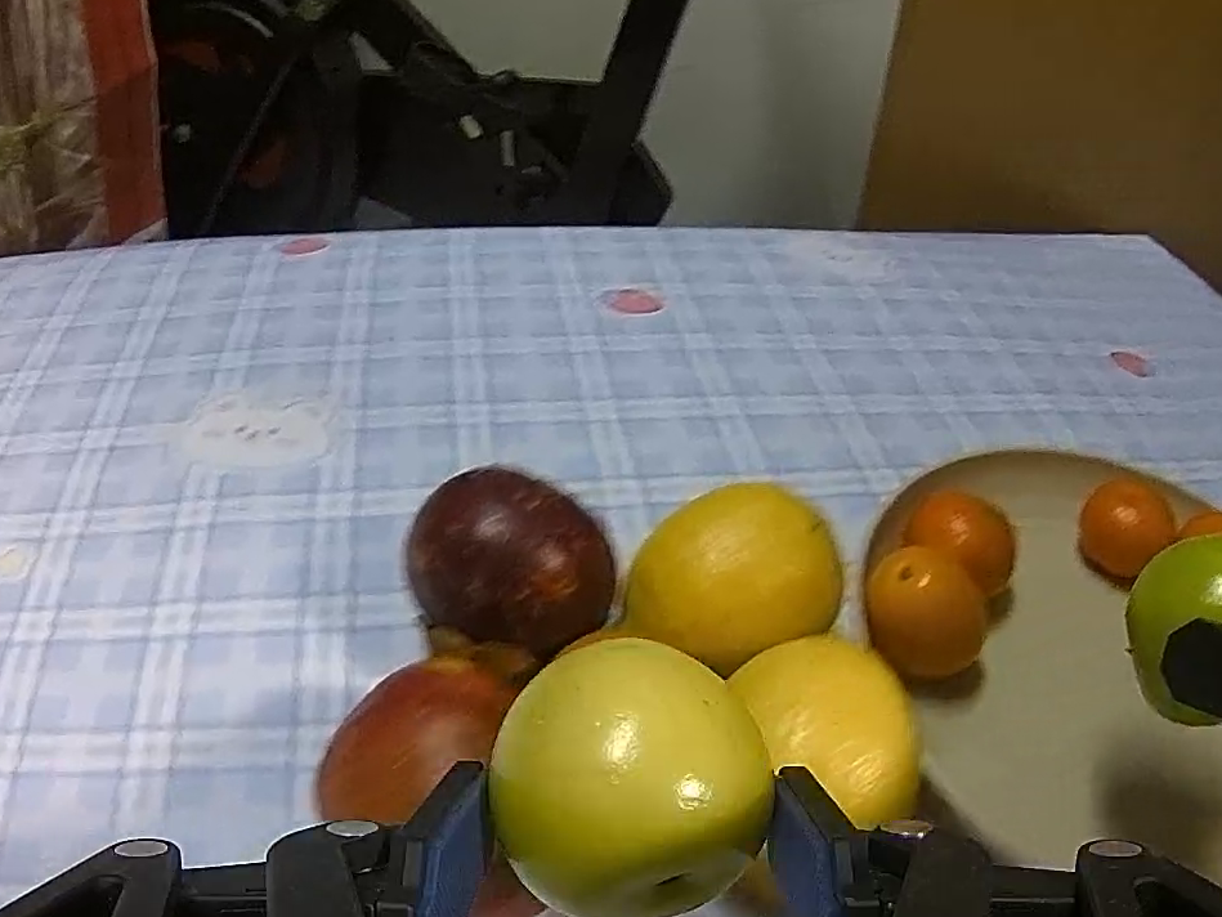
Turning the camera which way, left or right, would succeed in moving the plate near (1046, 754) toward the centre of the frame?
right

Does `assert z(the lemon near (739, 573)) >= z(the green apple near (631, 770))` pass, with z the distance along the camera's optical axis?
yes

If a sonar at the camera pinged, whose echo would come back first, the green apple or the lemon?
the green apple

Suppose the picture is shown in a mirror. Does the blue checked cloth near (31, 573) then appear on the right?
yes

